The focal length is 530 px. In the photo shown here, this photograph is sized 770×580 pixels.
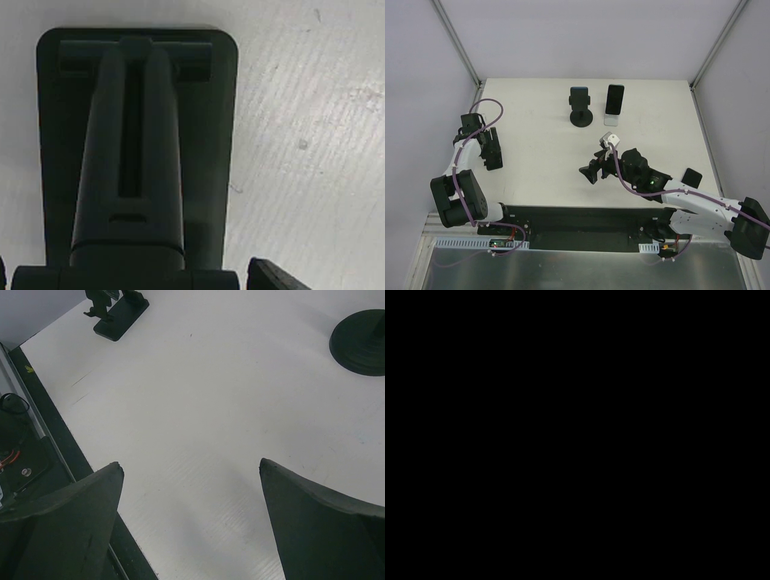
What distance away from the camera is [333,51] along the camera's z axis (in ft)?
0.652

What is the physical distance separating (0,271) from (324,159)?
12.8cm

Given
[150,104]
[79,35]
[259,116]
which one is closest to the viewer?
[150,104]

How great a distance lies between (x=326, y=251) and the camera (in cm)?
21.7

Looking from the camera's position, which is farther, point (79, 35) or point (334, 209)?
point (334, 209)

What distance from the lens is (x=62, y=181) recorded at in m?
0.191

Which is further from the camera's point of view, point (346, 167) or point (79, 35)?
point (346, 167)

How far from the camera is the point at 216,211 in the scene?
0.202m

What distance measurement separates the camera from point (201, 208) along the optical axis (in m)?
0.201

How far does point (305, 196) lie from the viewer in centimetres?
21.1

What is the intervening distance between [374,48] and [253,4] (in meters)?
0.046

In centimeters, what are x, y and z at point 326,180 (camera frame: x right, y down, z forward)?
(5.1, 1.4, 21.0)

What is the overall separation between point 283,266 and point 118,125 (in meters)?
0.111

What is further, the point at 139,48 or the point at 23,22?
the point at 23,22

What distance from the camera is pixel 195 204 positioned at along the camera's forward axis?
0.657 ft

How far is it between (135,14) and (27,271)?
0.113 m

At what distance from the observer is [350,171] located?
21.0 centimetres

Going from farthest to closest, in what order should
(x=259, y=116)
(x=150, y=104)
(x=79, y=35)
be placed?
(x=259, y=116), (x=79, y=35), (x=150, y=104)

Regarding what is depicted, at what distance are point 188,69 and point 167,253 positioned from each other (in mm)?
85

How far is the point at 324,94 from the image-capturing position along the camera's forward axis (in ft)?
0.663

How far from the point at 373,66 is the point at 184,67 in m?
0.069

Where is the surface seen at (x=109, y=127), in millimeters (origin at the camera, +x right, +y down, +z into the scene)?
(-22, -4, 139)

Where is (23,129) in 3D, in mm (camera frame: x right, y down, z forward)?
(-65, -6, 199)
